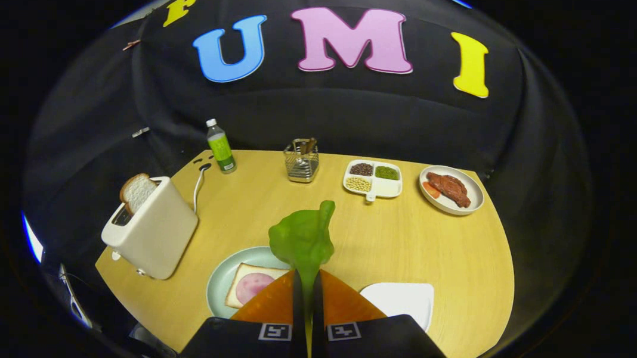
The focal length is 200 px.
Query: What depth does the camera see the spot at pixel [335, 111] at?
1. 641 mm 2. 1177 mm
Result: 1
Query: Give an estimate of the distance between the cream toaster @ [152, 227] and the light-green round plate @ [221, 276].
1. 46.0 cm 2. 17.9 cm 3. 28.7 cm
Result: 2
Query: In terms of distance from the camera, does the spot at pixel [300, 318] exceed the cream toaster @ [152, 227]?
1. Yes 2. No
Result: 2
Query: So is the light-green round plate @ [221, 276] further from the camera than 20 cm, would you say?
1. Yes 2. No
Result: 1
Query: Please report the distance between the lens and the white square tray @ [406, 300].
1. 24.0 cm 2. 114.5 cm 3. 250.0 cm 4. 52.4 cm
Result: 1
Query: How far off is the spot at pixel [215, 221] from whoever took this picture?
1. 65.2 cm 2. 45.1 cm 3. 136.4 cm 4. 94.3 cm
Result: 2
